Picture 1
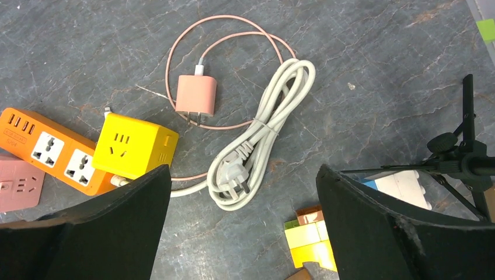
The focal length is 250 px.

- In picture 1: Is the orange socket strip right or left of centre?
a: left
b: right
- a
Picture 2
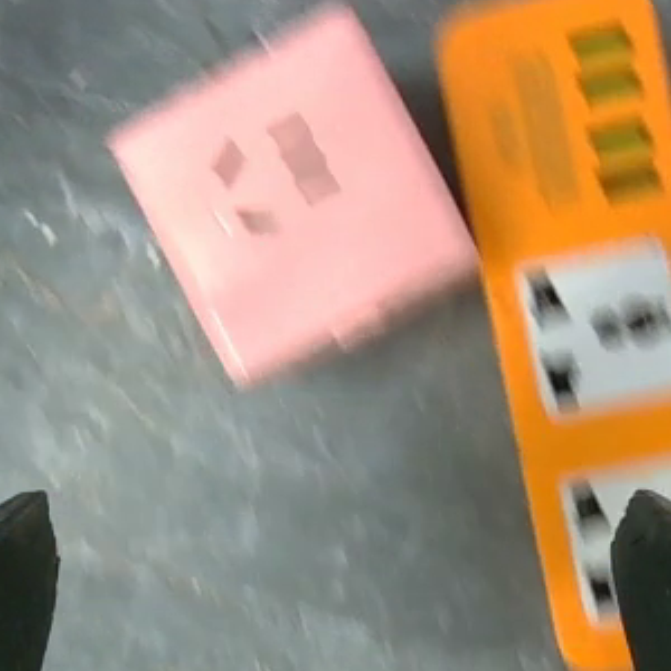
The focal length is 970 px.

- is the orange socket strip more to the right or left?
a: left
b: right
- b
